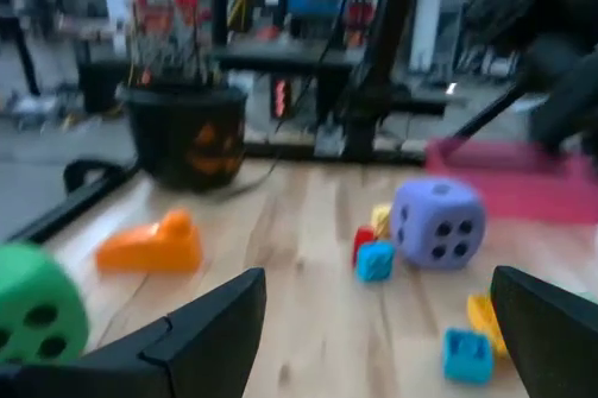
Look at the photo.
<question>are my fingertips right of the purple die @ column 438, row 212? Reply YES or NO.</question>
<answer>NO</answer>
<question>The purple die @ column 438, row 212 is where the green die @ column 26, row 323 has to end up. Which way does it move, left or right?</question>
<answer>right</answer>
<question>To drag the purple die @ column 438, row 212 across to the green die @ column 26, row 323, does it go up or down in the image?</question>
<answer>down</answer>
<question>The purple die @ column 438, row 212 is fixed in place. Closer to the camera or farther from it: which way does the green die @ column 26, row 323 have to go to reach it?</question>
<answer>farther</answer>
